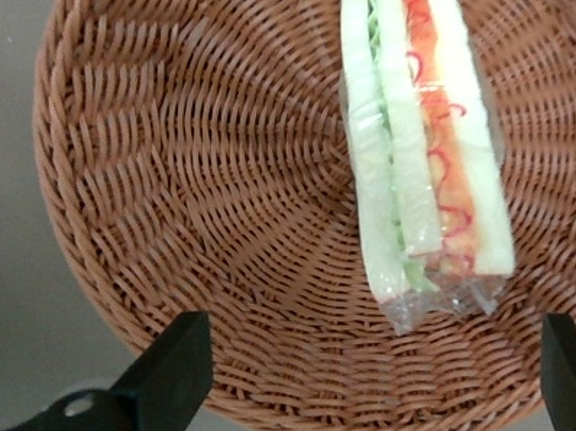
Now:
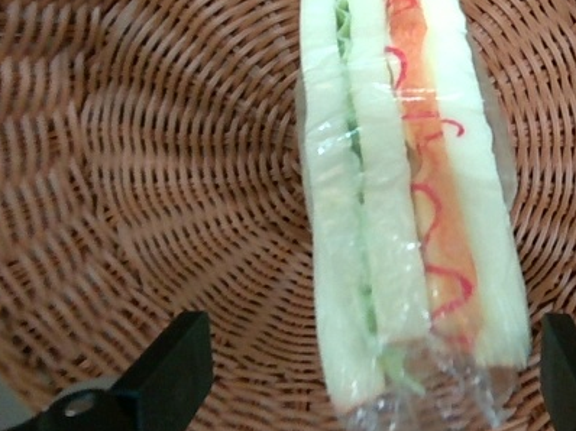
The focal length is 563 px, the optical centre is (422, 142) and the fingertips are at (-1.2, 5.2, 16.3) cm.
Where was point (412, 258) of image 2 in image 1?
[429, 196]
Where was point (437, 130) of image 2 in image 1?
[446, 112]
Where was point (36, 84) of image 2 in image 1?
[130, 85]
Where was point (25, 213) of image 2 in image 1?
[120, 187]
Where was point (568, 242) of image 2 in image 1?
[555, 212]
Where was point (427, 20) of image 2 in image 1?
[438, 31]
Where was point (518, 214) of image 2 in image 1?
[514, 189]
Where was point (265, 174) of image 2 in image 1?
[308, 156]
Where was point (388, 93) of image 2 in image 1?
[409, 85]
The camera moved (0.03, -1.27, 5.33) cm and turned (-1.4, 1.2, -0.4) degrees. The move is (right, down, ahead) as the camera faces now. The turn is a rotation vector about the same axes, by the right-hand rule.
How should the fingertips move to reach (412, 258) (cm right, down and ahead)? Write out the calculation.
In image 1: (429, 196)
Lens distortion: small
With the camera's turn undone = (429, 196) rotated by (1.4, -1.2, 0.4) degrees = (417, 182)
Disparity in y = 182 - 258 = -76 px
Pixels from centre = 182 - 142 = 40 px
Depth = (focal length * move down - pixels from centre * move ahead) / disparity = (563 * (-1.27) - 40 * 5.33) / (-76) = (-715.01 - 213.2) / (-76) = -928.21 / (-76) = 12.2 cm
Right of the camera = (x - centre x) * depth / focal length = (412 - 422) * 12.2 / 563 = -0.2 cm
Down from the camera = (y - centre y) * depth / focal length = (258 - 142) * 12.2 / 563 = 2.5 cm
From the fingertips = (right, down, depth) - fingertips = (-0.2, 2.5, 12.2) - (-1.2, 5.2, 16.3) = (1.0, -2.7, -4.1) cm
Between the fingers? no
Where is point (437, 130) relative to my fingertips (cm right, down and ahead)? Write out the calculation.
In image 1: (446, 112)
Lens distortion: small
With the camera's turn undone = (446, 112) rotated by (1.4, -1.2, 0.4) degrees = (434, 98)
Disparity in y = 98 - 130 = -32 px
Pixels from centre = 98 - 142 = -44 px
Depth = (focal length * move down - pixels from centre * move ahead) / disparity = (563 * (-1.27) - (-44) * 5.33) / (-32) = (-715.01 - (-234.52)) / (-32) = -480.49 / (-32) = 15.0 cm
Right of the camera = (x - centre x) * depth / focal length = (437 - 422) * 15.0 / 563 = 0.4 cm
Down from the camera = (y - centre y) * depth / focal length = (130 - 142) * 15.0 / 563 = -0.3 cm
From the fingertips = (right, down, depth) - fingertips = (0.4, -0.3, 15.0) - (-1.2, 5.2, 16.3) = (1.6, -5.5, -1.3) cm
Between the fingers? no
